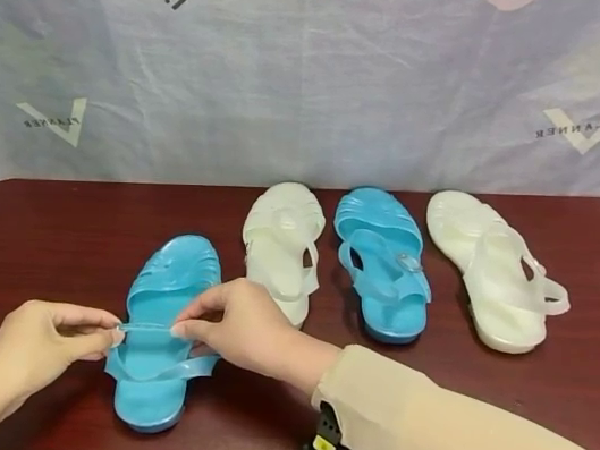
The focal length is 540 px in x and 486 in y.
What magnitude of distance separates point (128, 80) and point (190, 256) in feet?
0.746

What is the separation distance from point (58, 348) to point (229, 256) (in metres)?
0.282

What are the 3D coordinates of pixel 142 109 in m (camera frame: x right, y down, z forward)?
(-0.184, -0.149, 0.601)

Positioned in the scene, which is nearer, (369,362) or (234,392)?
(369,362)

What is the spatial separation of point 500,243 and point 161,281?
0.346m

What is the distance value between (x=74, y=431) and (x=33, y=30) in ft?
1.436

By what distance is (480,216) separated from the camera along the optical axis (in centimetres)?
64.6

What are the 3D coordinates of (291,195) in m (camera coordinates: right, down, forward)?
(-0.011, -0.040, 0.669)

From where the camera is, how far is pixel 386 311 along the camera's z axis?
544mm

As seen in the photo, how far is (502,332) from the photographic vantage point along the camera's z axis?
1.773 ft

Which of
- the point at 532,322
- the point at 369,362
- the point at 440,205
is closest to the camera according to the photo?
the point at 369,362

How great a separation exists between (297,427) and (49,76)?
1.575ft

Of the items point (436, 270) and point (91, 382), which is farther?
point (436, 270)

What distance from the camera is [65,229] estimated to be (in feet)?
2.198

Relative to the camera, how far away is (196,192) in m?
0.747

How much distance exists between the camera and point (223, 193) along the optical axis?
744 mm

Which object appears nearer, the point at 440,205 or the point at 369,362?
the point at 369,362

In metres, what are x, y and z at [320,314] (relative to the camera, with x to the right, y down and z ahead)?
(0.020, 0.100, 0.571)

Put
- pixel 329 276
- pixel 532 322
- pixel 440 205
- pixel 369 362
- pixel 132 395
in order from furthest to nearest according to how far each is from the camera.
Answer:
pixel 440 205 → pixel 329 276 → pixel 532 322 → pixel 132 395 → pixel 369 362

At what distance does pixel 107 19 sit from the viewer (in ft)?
1.640

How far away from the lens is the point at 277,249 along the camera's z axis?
0.586 m

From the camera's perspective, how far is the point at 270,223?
622 mm

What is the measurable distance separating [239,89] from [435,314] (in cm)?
32.6
